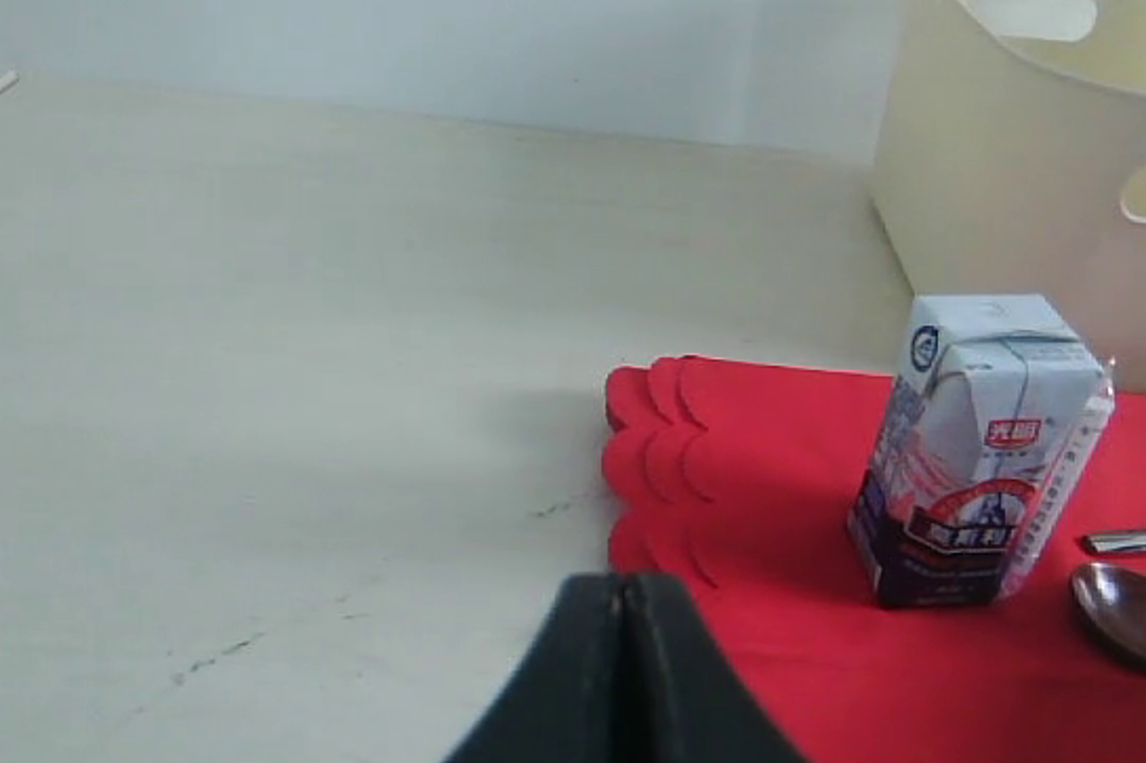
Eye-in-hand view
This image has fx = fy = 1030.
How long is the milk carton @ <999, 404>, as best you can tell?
106mm
